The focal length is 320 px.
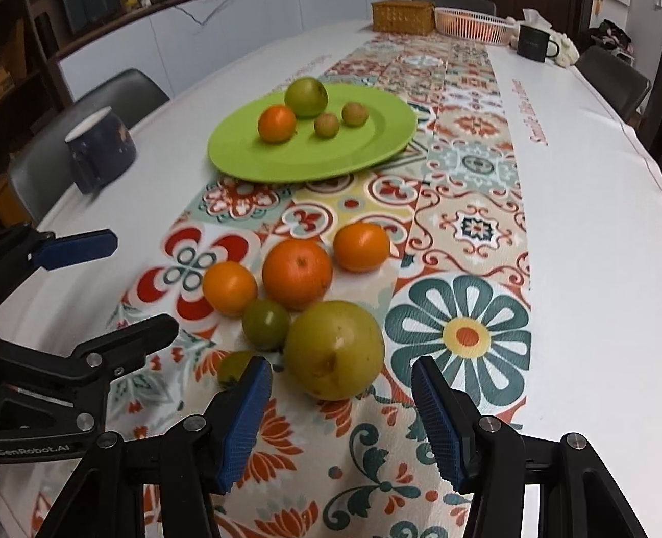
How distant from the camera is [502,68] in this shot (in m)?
0.479

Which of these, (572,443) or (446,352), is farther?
(446,352)

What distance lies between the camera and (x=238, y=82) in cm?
49.0

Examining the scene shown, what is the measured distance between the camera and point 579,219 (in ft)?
0.708

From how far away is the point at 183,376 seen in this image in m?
0.170

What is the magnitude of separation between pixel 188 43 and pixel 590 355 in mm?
1434

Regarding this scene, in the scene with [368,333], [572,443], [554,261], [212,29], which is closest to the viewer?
[572,443]

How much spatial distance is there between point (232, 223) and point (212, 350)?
110mm

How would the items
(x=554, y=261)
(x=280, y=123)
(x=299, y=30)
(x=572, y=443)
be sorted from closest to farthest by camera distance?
(x=572, y=443)
(x=554, y=261)
(x=280, y=123)
(x=299, y=30)

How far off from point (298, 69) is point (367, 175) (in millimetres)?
376

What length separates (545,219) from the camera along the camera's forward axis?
218 mm

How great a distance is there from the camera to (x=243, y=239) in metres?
0.233

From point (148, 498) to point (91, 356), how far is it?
0.335 ft

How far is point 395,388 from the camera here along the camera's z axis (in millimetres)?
155

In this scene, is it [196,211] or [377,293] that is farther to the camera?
[196,211]

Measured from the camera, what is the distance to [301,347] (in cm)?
13.1

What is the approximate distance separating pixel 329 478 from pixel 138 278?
0.670ft

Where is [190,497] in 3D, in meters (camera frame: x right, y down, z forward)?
(-0.031, 0.048, 0.049)

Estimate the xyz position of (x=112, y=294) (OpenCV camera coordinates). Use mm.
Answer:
(-183, 19, 216)

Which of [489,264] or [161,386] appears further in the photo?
[489,264]

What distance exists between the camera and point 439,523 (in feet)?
0.355

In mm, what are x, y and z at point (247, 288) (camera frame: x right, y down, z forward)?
(-49, 11, 178)

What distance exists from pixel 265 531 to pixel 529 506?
0.136 m
